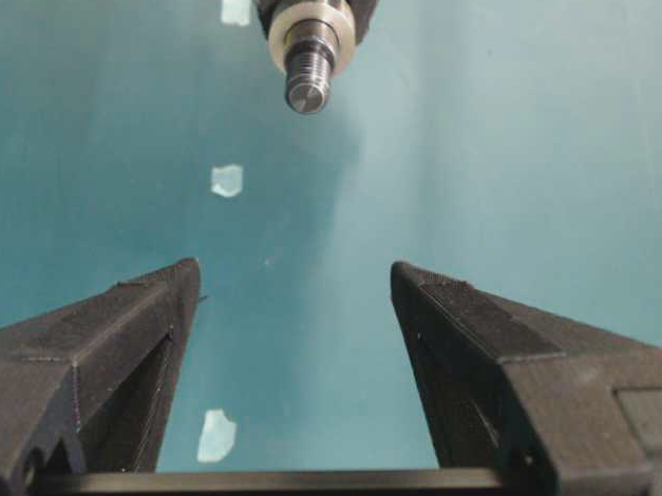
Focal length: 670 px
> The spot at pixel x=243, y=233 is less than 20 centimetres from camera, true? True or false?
False
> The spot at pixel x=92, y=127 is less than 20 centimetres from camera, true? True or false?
False
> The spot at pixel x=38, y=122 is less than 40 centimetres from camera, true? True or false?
True
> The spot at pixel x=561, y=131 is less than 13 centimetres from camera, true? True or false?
False
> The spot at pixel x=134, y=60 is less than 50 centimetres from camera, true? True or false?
True
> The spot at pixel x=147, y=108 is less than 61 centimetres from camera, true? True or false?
True
